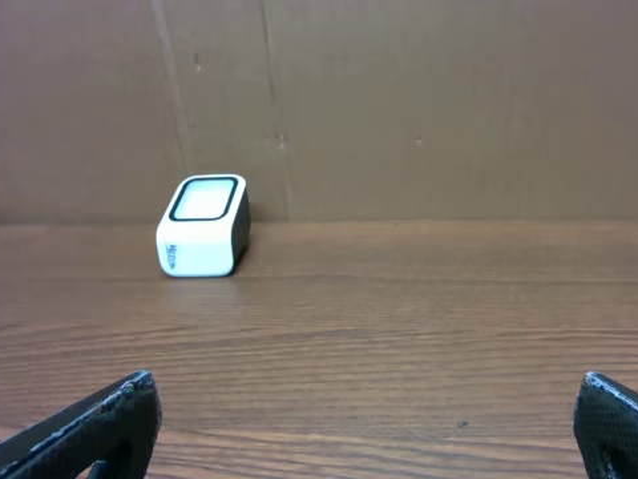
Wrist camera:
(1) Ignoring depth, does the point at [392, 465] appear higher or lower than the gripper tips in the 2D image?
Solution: Lower
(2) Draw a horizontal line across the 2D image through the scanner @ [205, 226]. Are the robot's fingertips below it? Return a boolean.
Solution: True
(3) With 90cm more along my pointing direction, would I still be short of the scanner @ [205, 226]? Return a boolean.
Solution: False
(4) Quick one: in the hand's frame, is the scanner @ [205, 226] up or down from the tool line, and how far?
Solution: Down: 12.4cm
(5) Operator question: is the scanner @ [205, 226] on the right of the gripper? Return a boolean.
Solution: False
